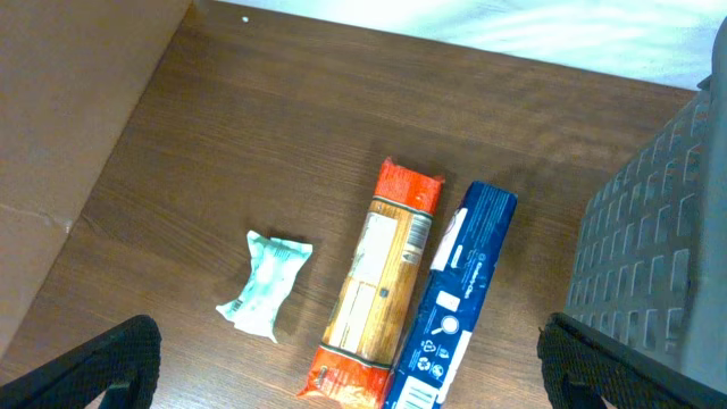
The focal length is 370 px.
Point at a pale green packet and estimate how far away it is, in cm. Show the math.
Pixel: (278, 256)
Endpoints: (244, 331), (280, 239)
Apparent span = sqrt((280 - 244)^2 + (331 - 239)^2) = 99 px
Actual span ≈ 11.5 cm
Depth = focal length * actual span / apparent span = 370 * 11.5 / 99 = 43.0 cm
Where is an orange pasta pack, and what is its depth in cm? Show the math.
Pixel: (354, 353)
Endpoints: (347, 278), (409, 300)
Apparent span = sqrt((409 - 347)^2 + (300 - 278)^2) = 66 px
Actual span ≈ 7.6 cm
Depth = focal length * actual span / apparent span = 370 * 7.6 / 66 = 42.6 cm
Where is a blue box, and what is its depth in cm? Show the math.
Pixel: (468, 251)
Endpoints: (424, 291), (480, 312)
Apparent span = sqrt((480 - 424)^2 + (312 - 291)^2) = 60 px
Actual span ≈ 5.9 cm
Depth = focal length * actual span / apparent span = 370 * 5.9 / 60 = 36.4 cm
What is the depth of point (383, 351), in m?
0.41
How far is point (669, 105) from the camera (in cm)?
48.8
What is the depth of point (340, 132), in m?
0.53
